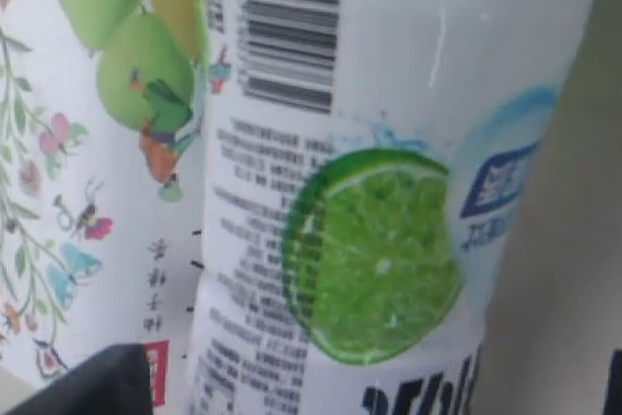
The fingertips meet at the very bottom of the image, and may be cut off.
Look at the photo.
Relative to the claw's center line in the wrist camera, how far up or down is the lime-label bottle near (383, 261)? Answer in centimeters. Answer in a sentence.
According to the wrist camera, the lime-label bottle near (383, 261) sits relative to the claw's center line at 2.9 cm up.
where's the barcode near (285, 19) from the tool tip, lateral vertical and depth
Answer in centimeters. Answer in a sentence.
For the tool tip to get to the barcode near (285, 19), move it 1.5 cm left, 6.5 cm up and 0.2 cm back.
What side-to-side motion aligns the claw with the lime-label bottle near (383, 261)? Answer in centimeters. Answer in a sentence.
The left-right offset of the lime-label bottle near (383, 261) with respect to the end effector is 0.1 cm left.
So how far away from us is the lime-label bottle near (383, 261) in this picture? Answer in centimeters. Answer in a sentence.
In this image, the depth of the lime-label bottle near (383, 261) is roughly 10.5 cm.
